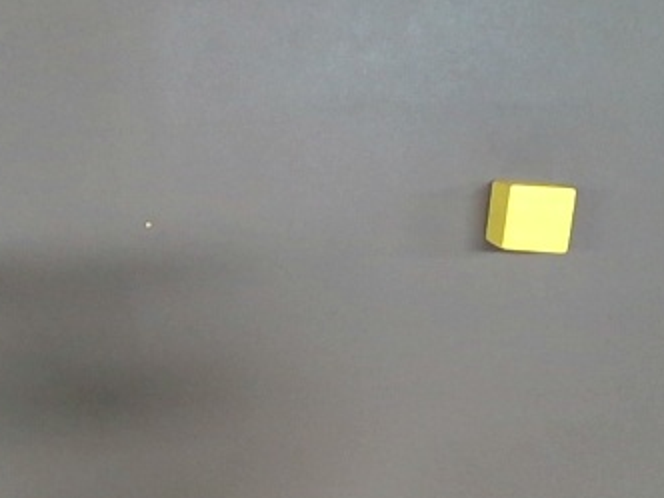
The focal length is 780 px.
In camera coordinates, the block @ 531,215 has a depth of 593 mm.
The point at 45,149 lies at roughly 602 mm from the camera.
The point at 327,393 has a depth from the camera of 651 mm.
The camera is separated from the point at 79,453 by 644 mm.
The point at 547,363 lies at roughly 660 mm from the camera.
